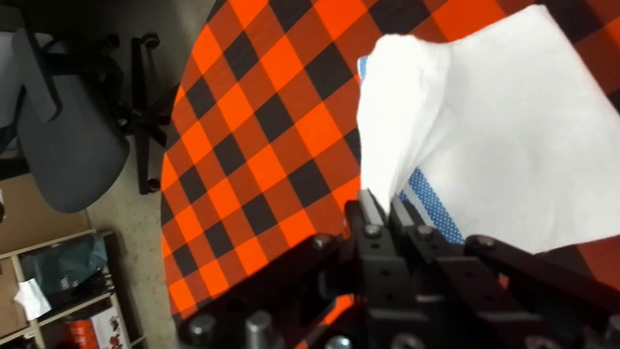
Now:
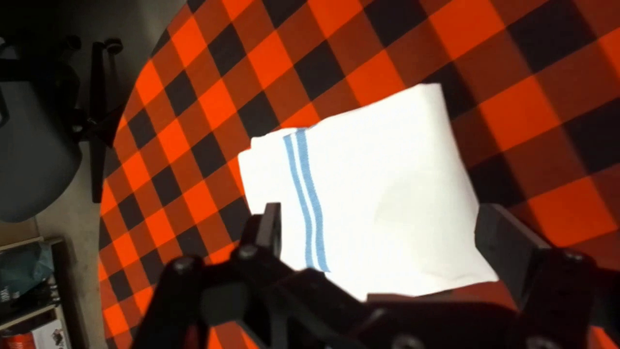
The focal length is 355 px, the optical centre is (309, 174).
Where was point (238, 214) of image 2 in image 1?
[307, 178]
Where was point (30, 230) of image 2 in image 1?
[82, 223]
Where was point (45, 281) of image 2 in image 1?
[100, 271]
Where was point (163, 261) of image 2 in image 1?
[229, 234]
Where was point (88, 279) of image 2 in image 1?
[138, 269]
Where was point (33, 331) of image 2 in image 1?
[92, 318]
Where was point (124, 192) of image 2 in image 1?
[185, 165]
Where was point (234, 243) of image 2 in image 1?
[308, 210]
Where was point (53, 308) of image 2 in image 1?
[108, 296]
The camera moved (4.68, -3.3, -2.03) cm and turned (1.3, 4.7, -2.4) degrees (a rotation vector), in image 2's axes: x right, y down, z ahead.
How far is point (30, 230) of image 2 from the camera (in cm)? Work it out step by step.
Same point in image 1: (82, 223)
Lens distortion: small
Without the rotation = (82, 223) rotated by (-1.3, -4.7, 2.4) degrees = (36, 224)
Disparity in x = 36 - 30 = 6 px, too small to triangulate
Estimated depth ~ 177.5 cm
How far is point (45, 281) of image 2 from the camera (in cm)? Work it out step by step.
Same point in image 1: (100, 271)
Lens distortion: small
Without the rotation = (100, 271) rotated by (-1.3, -4.7, 2.4) degrees = (53, 275)
Disparity in x = 53 - 45 = 8 px, too small to triangulate
Estimated depth ~ 168.3 cm
